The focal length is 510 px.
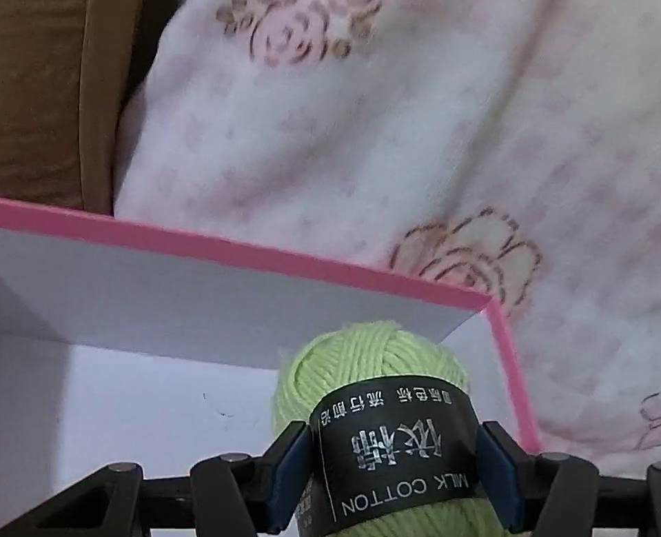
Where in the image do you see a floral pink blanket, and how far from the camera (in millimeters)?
(557, 118), 231 millimeters

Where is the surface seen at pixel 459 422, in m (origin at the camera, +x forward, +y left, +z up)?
(0.136, -0.036, -0.043)

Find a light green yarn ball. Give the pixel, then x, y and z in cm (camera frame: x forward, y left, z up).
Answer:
[384,442], at (12.8, -1.4, -4.5)

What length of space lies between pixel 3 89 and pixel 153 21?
0.091 meters

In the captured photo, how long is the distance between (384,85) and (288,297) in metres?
0.106

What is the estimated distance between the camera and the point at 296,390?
6.21 inches

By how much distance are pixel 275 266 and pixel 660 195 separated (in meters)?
0.217

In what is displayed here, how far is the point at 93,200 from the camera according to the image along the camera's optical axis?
25.2 cm

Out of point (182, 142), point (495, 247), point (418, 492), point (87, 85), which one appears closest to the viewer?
point (418, 492)

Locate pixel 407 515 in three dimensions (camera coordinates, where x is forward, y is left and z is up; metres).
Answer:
(0.116, -0.018, -0.061)

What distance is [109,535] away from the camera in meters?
0.065

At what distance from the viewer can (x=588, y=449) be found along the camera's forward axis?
1.118ft

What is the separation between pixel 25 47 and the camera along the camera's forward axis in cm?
18.2

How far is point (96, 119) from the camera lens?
9.13 inches

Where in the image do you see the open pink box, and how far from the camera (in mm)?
[164, 238], 200 mm

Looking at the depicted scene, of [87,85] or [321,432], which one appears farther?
[87,85]

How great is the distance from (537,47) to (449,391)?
16.6 centimetres

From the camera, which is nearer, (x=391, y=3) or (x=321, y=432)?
(x=321, y=432)

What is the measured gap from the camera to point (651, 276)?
11.04 inches

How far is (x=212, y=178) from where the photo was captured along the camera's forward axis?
0.242 m
